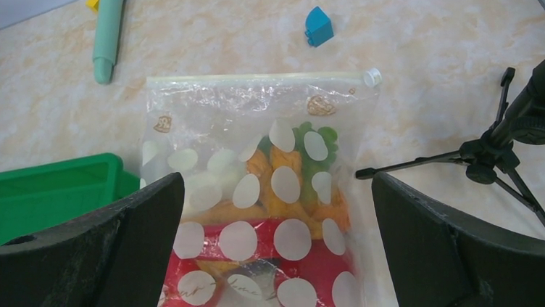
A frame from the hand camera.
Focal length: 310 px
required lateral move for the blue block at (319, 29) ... right
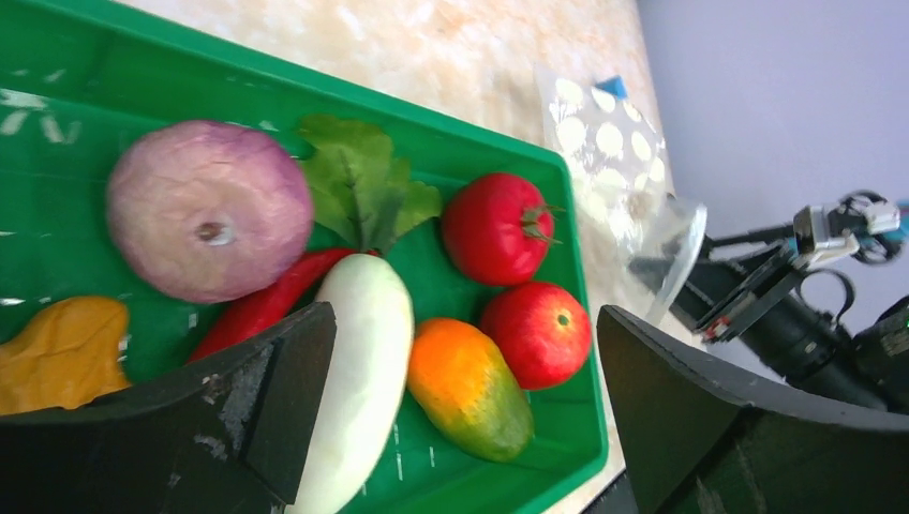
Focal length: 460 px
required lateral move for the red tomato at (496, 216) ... right
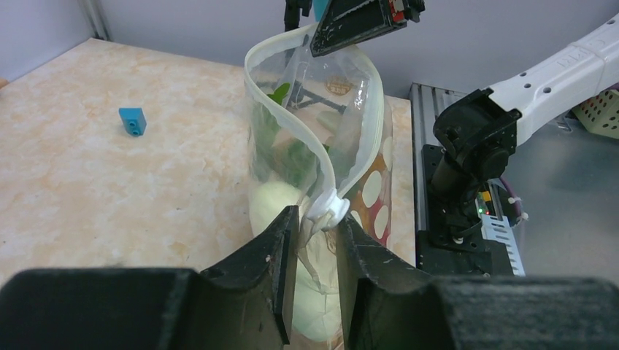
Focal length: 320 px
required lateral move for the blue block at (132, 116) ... left
